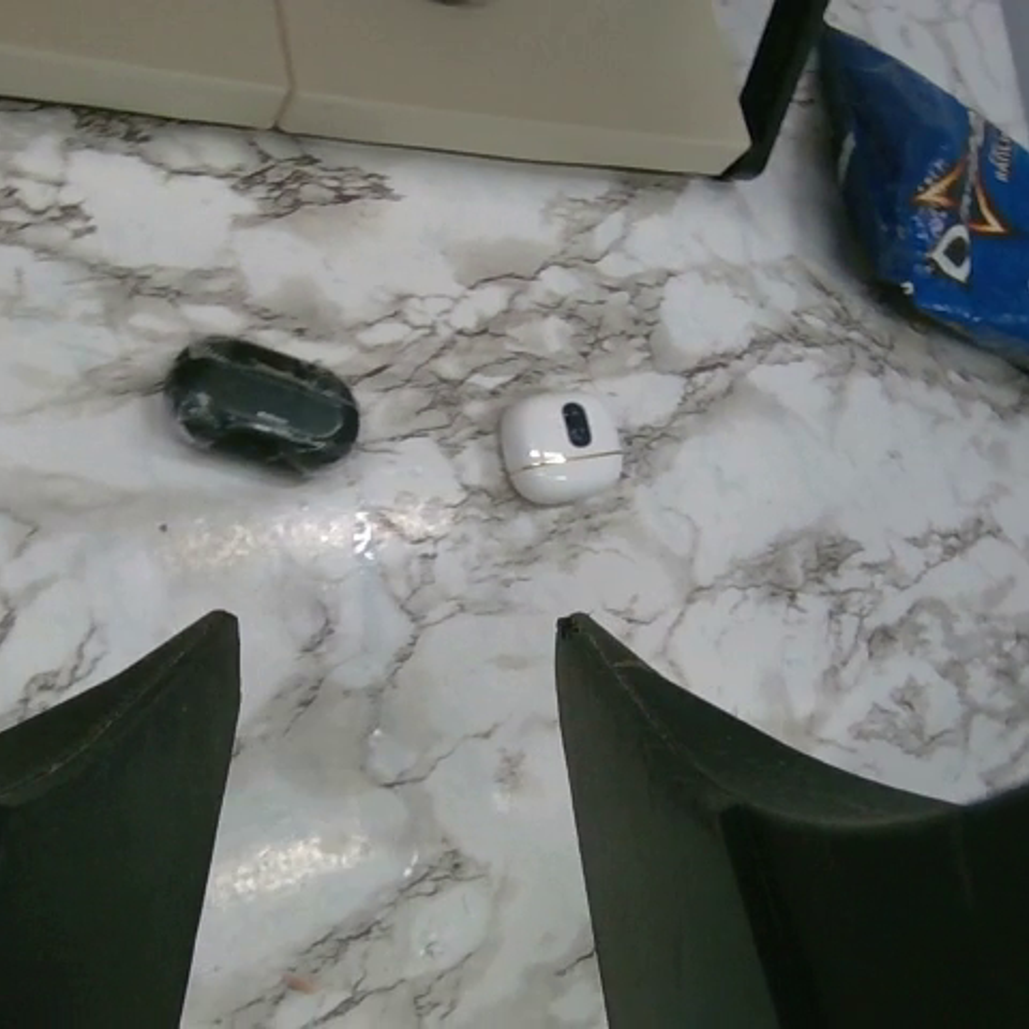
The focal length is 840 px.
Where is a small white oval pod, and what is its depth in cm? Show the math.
Position in the image: (560, 444)
Opposite edges: (501, 455), (618, 441)
Span in pixels = sqrt((618 - 501)^2 + (455 - 441)^2) = 118 px
True span: about 5.0 cm
Depth = focal length * true span / span in pixels = 840 * 5.0 / 118 = 35.6 cm
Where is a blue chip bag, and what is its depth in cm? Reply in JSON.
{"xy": [963, 191], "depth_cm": 49.2}
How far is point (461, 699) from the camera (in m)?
0.322
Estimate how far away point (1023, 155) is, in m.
0.540
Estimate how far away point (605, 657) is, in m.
0.118
